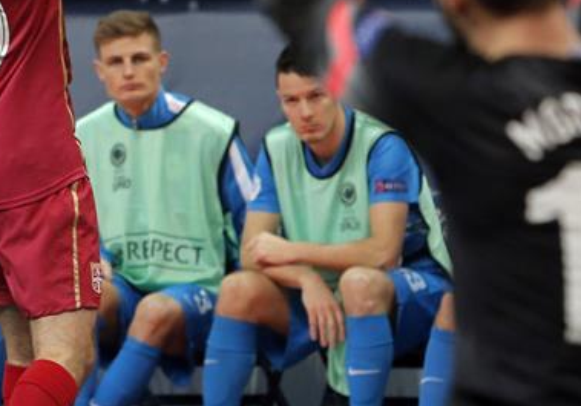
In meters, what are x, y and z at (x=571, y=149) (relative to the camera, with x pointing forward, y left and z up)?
(5.91, -0.38, 0.07)

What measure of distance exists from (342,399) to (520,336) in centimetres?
1105

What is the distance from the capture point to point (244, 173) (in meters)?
17.8

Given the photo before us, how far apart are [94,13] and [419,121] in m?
14.1

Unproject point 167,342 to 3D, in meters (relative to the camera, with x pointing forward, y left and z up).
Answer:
(16.98, 0.47, -0.54)

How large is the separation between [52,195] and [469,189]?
5786mm

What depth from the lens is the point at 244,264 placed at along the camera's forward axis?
17032 millimetres

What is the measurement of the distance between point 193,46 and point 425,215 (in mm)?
2812

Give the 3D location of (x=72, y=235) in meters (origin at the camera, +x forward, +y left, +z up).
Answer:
(11.77, 0.58, -0.09)

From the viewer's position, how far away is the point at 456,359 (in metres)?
6.19

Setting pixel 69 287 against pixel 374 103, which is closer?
pixel 374 103

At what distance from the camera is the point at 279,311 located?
16815mm

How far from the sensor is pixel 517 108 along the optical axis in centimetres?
591

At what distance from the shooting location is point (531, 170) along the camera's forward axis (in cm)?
591

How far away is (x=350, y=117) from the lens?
681 inches

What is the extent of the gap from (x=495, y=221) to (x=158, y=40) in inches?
458

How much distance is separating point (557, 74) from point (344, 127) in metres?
11.4

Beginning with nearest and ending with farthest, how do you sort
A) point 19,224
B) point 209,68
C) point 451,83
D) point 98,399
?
1. point 451,83
2. point 19,224
3. point 98,399
4. point 209,68

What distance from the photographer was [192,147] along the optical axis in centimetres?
1782

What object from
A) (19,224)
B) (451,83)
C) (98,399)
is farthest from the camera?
(98,399)

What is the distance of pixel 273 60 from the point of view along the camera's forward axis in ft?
64.5

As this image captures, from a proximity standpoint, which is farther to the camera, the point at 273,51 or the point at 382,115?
the point at 273,51
